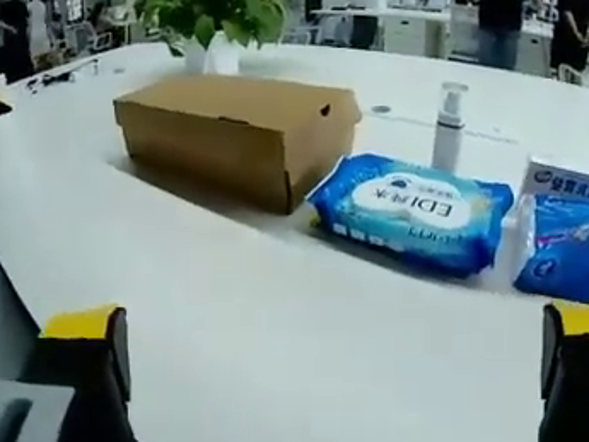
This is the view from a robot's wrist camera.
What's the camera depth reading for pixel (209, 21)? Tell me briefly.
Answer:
Around 0.658 meters.
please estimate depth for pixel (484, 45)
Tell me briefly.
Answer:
Roughly 2.259 meters.
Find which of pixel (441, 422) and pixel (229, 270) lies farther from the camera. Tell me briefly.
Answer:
Pixel (229, 270), it's more distant.
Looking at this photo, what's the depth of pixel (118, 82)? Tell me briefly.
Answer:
Looks like 0.932 meters.
